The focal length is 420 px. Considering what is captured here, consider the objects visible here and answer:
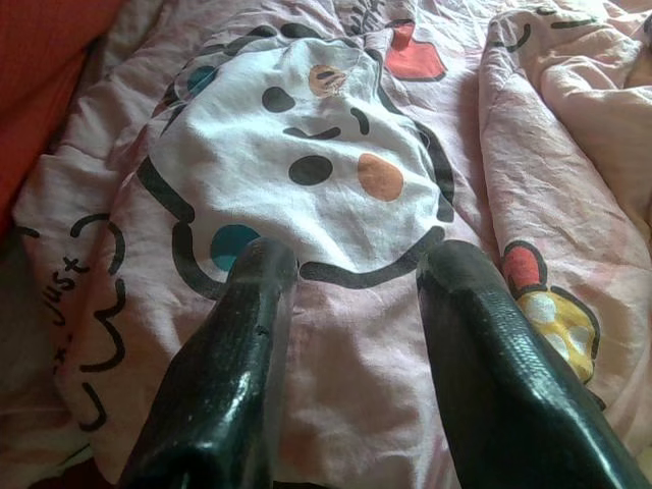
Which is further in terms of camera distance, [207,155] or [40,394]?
[40,394]

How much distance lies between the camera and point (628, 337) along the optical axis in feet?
0.648

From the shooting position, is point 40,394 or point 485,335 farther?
point 40,394

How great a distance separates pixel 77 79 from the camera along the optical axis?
0.991ft

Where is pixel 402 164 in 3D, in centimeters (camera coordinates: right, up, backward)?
(4.5, 4.7, -24.2)

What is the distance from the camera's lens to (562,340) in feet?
0.606

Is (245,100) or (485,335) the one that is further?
(245,100)

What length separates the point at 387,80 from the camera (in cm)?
28.5

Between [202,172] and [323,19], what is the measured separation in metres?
0.161

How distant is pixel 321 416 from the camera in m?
0.186

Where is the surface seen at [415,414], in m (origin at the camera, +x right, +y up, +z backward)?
(0.039, -0.075, -0.183)

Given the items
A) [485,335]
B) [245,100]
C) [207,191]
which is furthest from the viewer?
[245,100]

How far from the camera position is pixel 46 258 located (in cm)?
23.0

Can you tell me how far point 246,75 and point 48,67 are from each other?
0.399ft

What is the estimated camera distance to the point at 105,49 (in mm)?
327

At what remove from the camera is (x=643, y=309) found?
0.665ft

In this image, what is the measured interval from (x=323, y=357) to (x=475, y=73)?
263mm

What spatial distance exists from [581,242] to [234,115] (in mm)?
197

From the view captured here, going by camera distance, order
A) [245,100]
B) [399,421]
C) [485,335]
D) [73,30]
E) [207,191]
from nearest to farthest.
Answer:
1. [485,335]
2. [399,421]
3. [207,191]
4. [245,100]
5. [73,30]

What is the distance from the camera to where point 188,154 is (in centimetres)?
21.3

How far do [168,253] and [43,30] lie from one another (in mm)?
156

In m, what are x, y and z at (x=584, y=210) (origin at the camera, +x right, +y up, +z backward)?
(0.139, 0.019, -0.220)

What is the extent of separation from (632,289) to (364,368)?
141 mm
